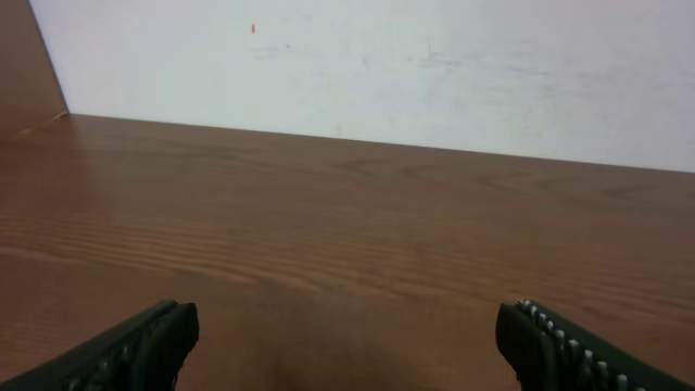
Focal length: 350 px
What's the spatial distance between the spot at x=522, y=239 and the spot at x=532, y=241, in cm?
1.1 cm
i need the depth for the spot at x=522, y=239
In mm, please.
403 mm
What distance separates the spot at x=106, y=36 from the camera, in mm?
552 mm
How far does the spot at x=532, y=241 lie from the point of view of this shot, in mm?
402 mm
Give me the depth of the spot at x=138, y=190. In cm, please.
43.4 cm
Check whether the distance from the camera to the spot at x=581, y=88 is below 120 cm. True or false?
True
